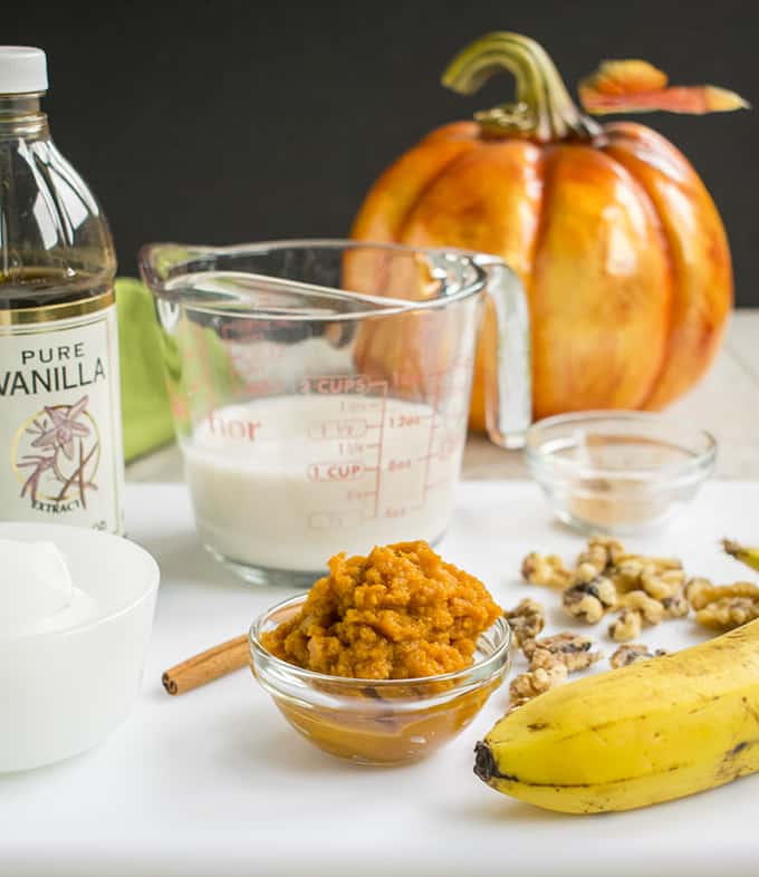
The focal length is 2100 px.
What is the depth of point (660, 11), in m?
1.359
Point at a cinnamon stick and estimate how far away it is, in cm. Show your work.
Position in the image: (208, 665)
Opposite edges: (163, 686), (248, 646)
Size in pixels = √((248 - 163)² + (686 - 646)²) = 94 px
Actual size ≈ 3.5 cm
Distance = focal length × actual size / size in pixels = 2100 × 3.5 / 94 = 78.2 cm
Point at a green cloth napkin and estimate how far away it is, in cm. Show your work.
Position in the image: (141, 370)
Opposite edges: (130, 277), (147, 451)
Size in pixels = √((147 - 130)² + (451 - 277)²) = 175 px
Actual size ≈ 9.5 cm
Distance = focal length × actual size / size in pixels = 2100 × 9.5 / 175 = 114.0 cm
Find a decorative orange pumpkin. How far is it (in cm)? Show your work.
Position in the image: (574, 224)
Opposite edges: (450, 67), (694, 378)
Size in pixels = √((694 - 450)² + (378 - 67)²) = 395 px
Actual size ≈ 20.8 cm
Distance = focal length × actual size / size in pixels = 2100 × 20.8 / 395 = 110.6 cm
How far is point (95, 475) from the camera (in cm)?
81.3
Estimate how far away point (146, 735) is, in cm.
74.4
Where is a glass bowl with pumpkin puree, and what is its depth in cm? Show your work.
Position in the image: (384, 655)
Opposite edges: (259, 680), (507, 628)
Size in pixels = √((507 - 259)² + (680 - 628)²) = 253 px
Actual size ≈ 8.6 cm
Distance = focal length × actual size / size in pixels = 2100 × 8.6 / 253 = 71.4 cm
